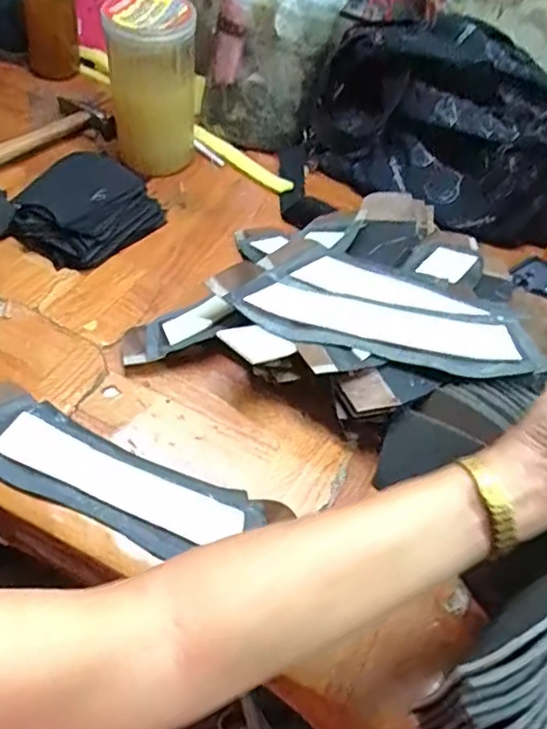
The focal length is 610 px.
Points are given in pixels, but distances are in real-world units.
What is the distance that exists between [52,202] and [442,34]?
17.42 inches

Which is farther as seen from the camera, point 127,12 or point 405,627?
point 127,12

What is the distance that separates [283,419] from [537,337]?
0.21 metres

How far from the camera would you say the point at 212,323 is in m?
0.56

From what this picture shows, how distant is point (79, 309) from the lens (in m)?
0.58

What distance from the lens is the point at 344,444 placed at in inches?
20.18

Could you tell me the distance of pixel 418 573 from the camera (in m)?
0.34

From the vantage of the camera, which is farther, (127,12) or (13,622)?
(127,12)

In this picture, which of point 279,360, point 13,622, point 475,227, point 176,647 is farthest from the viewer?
point 475,227

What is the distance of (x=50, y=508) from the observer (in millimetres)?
433

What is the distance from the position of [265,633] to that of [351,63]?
0.67 m

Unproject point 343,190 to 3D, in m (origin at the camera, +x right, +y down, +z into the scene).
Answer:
(0.082, -0.208, 0.754)

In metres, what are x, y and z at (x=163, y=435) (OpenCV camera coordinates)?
(-0.091, 0.059, 0.491)

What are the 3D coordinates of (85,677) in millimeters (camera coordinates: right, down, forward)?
(-78, 131, 241)

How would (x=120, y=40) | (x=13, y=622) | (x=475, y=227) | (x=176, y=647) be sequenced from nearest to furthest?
(x=13, y=622) → (x=176, y=647) → (x=120, y=40) → (x=475, y=227)

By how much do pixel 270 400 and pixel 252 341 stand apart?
58 millimetres

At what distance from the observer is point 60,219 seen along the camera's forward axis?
0.61 meters

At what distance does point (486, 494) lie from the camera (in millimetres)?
354

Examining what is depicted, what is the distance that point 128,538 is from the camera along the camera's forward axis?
0.44m

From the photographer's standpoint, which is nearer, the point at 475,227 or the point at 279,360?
the point at 279,360

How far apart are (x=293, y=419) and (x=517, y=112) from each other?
16.39 inches

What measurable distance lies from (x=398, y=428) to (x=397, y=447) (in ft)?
0.05

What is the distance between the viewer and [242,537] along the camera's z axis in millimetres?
339
